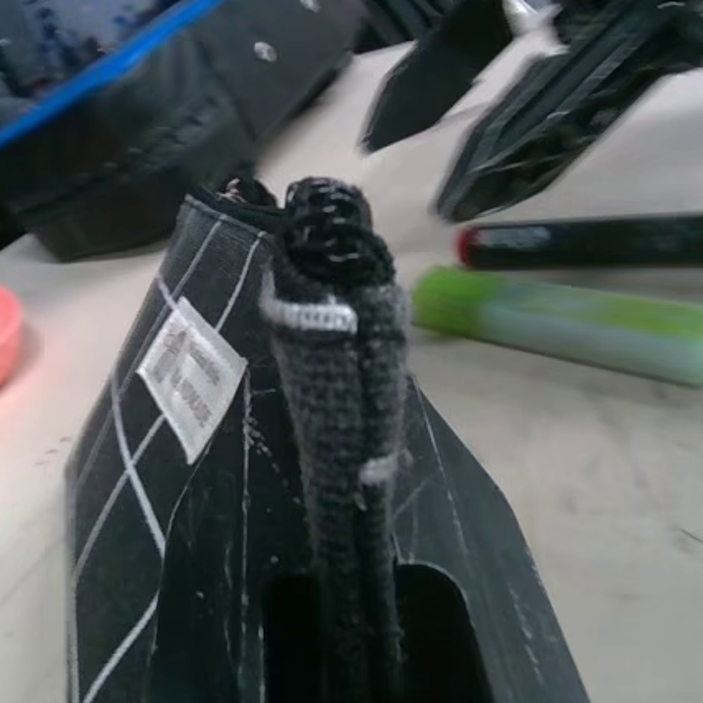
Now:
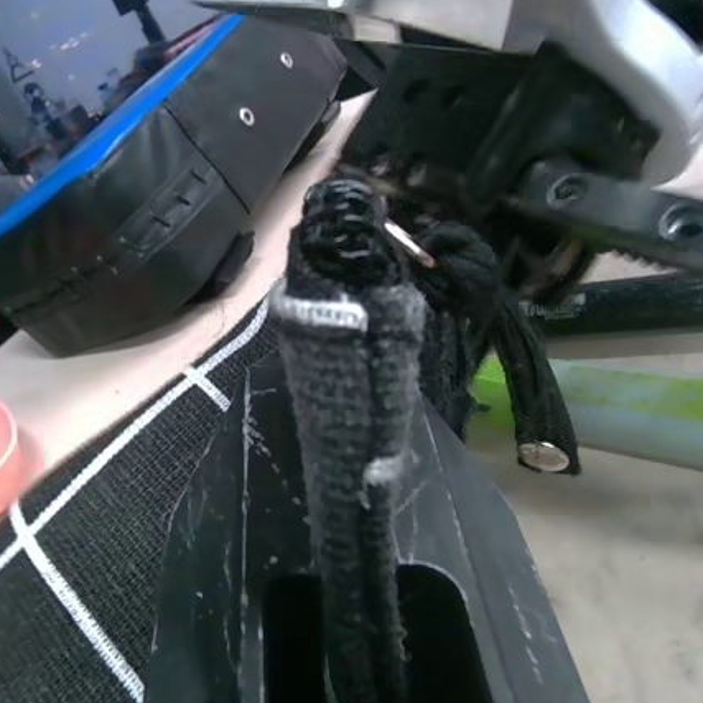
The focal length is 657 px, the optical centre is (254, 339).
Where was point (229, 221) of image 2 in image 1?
[236, 148]
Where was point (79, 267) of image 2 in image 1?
[92, 173]
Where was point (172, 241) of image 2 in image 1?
[181, 157]
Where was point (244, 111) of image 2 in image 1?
[261, 45]
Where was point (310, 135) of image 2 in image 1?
[320, 81]
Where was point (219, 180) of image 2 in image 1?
[231, 107]
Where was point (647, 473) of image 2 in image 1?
[576, 365]
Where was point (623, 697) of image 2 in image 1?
[526, 513]
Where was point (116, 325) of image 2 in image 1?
[118, 234]
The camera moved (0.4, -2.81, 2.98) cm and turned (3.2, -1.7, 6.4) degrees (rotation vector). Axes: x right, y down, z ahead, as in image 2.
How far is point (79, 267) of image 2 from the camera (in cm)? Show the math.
Match in image 1: (92, 173)
Lens distortion: small
With the camera's turn undone = (92, 173) rotated by (-3.2, 1.7, -6.4) degrees = (99, 230)
Shift in y = 230 - 267 = -37 px
Pixels from centre = 230 - 339 = -109 px
Depth = (focal length * move down - pixels from centre * move ahead) / shift = (657 * (-2.81) - (-109) * 2.98) / (-37) = (-1846.17 - (-324.82)) / (-37) = -1521.35 / (-37) = 41.1 cm
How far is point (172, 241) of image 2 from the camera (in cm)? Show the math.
Match in image 1: (181, 157)
Lens distortion: small
With the camera's turn undone = (181, 157) rotated by (-3.2, 1.7, -6.4) degrees = (184, 204)
Shift in y = 204 - 241 = -37 px
Pixels from centre = 204 - 339 = -135 px
Depth = (focal length * move down - pixels from centre * move ahead) / shift = (657 * (-2.81) - (-135) * 2.98) / (-37) = (-1846.17 - (-402.3)) / (-37) = -1443.87 / (-37) = 39.0 cm
